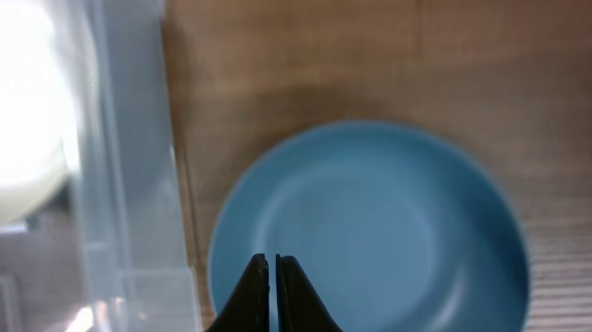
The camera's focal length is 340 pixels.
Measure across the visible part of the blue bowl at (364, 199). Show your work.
True size ≈ 19.9 cm
Edges: (216, 227), (519, 227)
Size in pixels = 519 - 216 = 303 px
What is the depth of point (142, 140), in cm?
26.8
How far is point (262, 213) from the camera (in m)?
0.26
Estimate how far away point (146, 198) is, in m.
0.27
